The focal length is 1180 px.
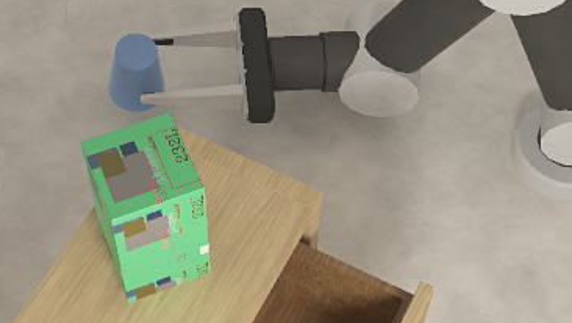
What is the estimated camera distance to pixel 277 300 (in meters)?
1.088

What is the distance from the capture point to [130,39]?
4.227ft

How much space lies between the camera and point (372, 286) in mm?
982

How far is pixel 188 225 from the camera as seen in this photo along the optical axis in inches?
33.65

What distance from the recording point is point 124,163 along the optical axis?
82.9 centimetres

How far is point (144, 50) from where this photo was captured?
4.216ft

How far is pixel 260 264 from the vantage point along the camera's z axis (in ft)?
3.080

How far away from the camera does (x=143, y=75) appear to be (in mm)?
1286
